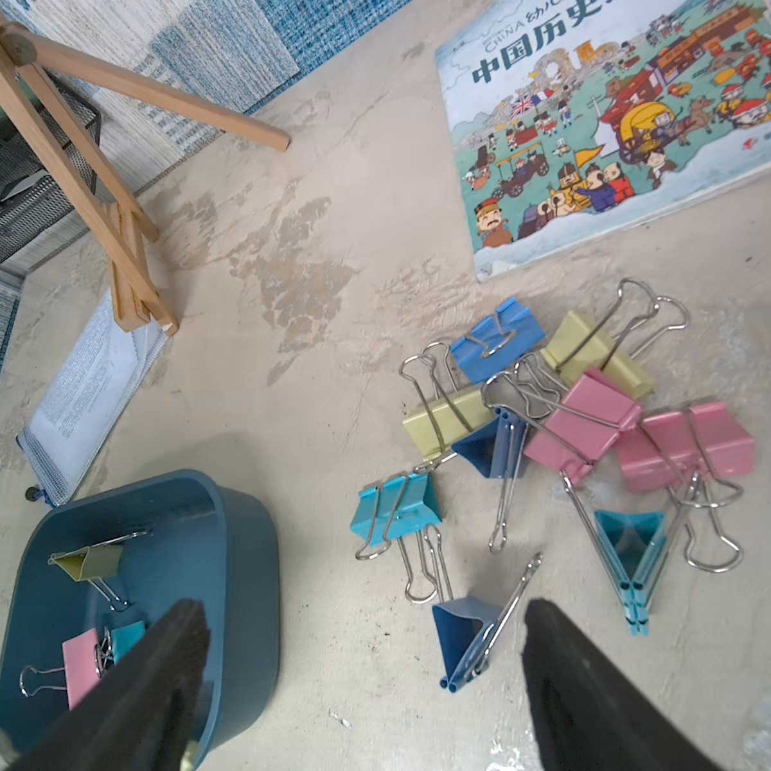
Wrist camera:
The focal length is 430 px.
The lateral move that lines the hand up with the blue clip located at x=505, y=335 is 75 millimeters to the right.
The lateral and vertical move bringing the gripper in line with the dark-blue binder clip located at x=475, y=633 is 53 millimeters to the right and 107 millimeters down.
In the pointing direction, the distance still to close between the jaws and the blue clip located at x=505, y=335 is 158 millimeters.
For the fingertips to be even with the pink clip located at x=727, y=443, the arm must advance 94 millimeters.
